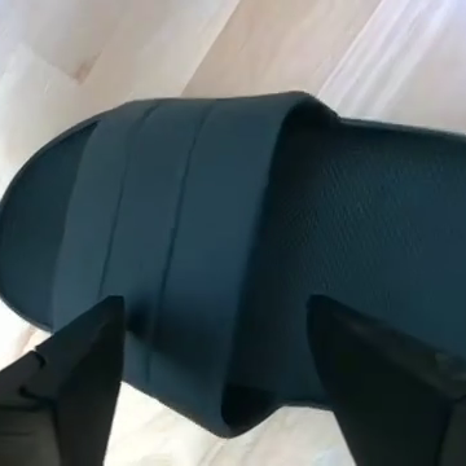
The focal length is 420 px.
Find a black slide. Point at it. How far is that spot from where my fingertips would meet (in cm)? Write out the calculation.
Where the fingertips would meet: at (217, 310), depth ≈ 11.0 cm
Black slide: at (216, 209), depth ≈ 10.5 cm
Forward = object depth - fingertip depth = 10.5 - 11.0 = -0.5 cm
Right of the fingertips ≈ 0.0 cm
Down from the fingertips ≈ -2.6 cm
Distance = sqrt(forward^2 + right^2 + down^2) = sqrt((-0.5)^2 + 0.0^2 + (-2.6)^2) = 2.6 cm
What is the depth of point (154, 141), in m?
0.117
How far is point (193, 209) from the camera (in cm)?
10.8
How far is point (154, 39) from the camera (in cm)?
17.9
